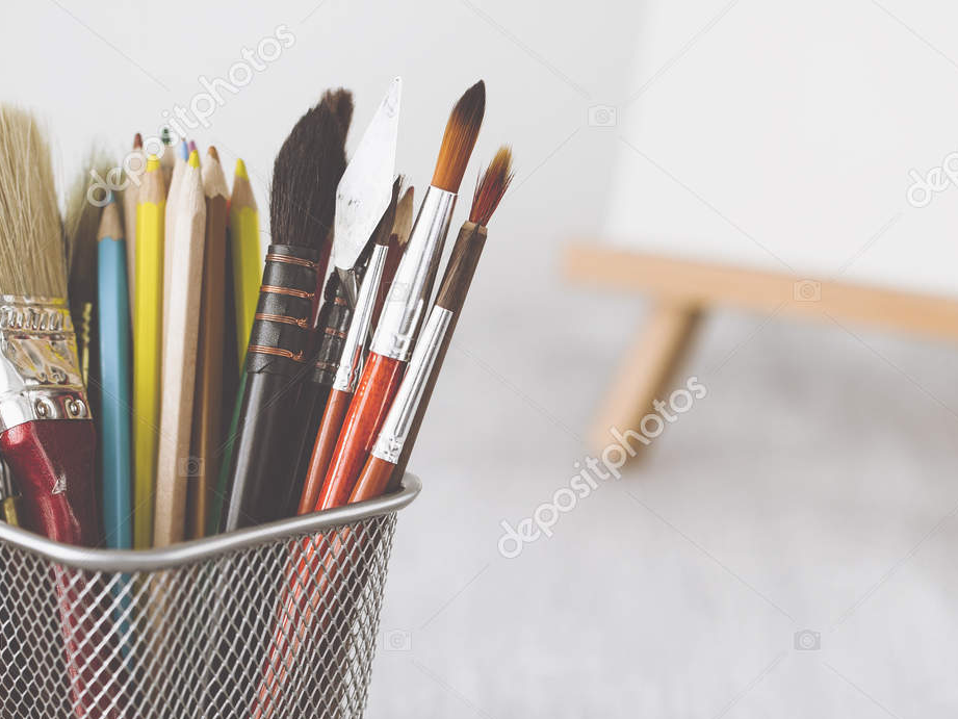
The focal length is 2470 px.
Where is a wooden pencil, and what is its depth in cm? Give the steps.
Location: (180, 345)
Edge pixels: (170, 542), (193, 146)
Apparent span = √((193 - 170)² + (542 - 146)²) = 397 px
Physical span ≈ 7.8 cm
Distance = focal length × physical span / apparent span = 2470 × 7.8 / 397 = 48.5 cm
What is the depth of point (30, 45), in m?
0.828
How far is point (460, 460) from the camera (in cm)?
90.7
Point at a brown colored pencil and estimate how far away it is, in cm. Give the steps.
Location: (210, 355)
Edge pixels: (197, 538), (216, 149)
Apparent span = √((216 - 197)² + (538 - 149)²) = 389 px
Physical span ≈ 7.8 cm
Distance = focal length × physical span / apparent span = 2470 × 7.8 / 389 = 49.5 cm
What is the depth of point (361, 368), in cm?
49.2
